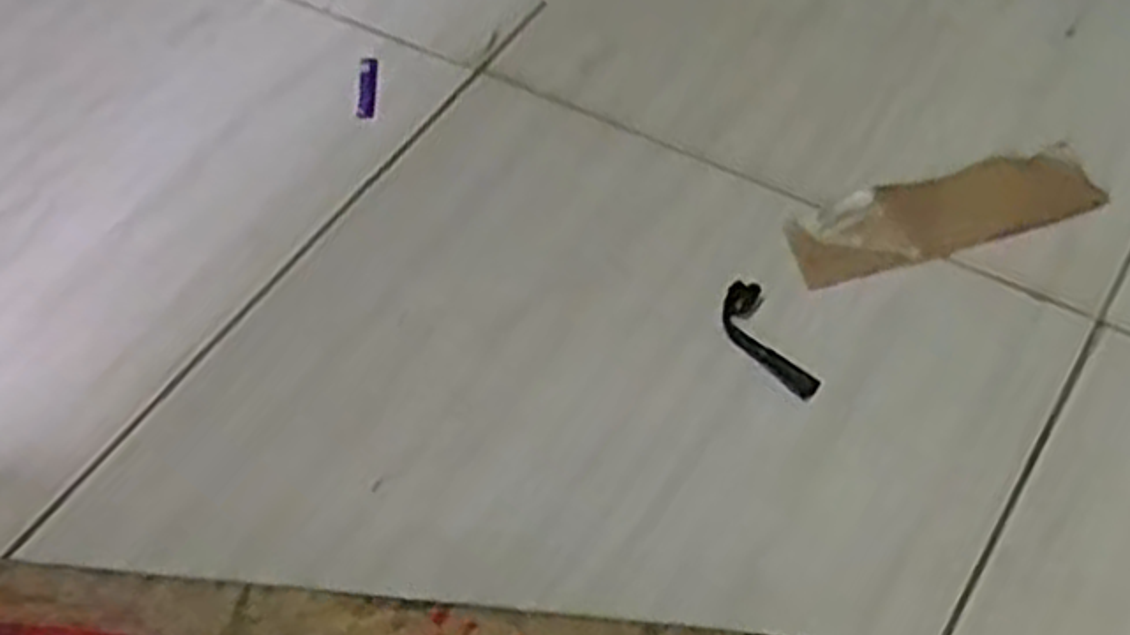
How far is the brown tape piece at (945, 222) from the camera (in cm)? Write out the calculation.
Opposite edges: (790, 255), (1089, 176)
Actual size ≈ 17.3 cm
Size in the image = √((1089 − 790)² + (255 − 176)²) = 309 px
Focal length ≈ 1240 px
Distance = focal length × actual size / size in the image = 1240 × 17.3 / 309 = 69.4 cm
